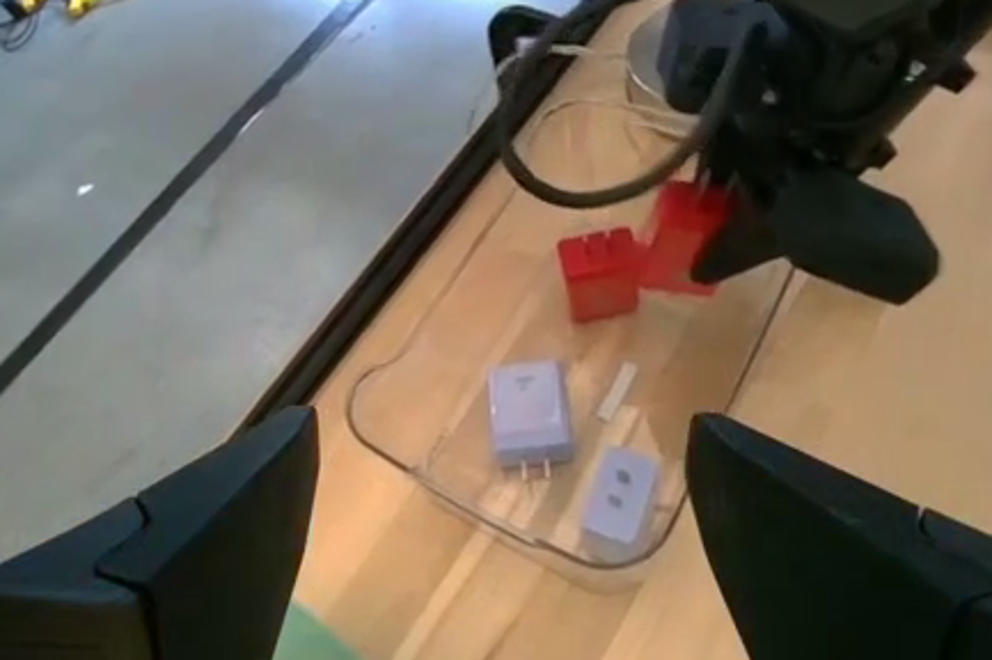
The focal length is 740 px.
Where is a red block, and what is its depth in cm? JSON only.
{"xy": [599, 255], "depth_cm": 44.6}
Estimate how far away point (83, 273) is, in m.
1.860
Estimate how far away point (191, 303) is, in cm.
172.4
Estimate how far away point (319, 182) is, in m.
1.838
